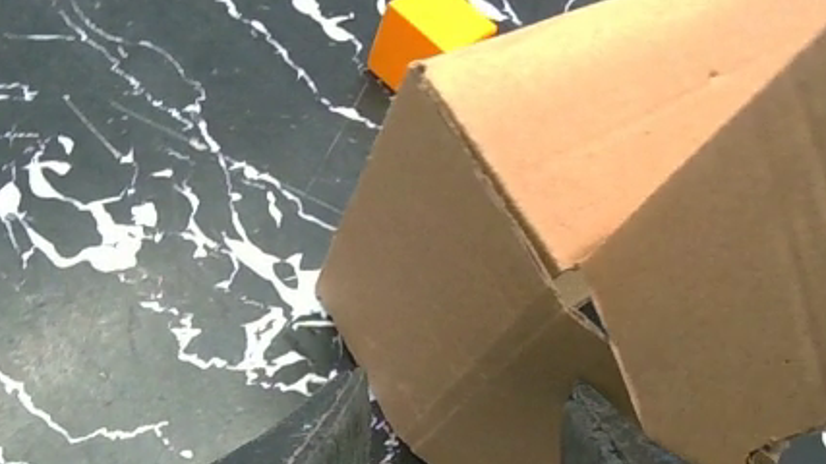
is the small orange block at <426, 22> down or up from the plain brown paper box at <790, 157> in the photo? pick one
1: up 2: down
1
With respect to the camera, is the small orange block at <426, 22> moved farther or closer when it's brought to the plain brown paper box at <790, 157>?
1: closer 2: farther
1
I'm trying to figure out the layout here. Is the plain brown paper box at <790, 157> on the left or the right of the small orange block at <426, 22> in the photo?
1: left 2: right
2
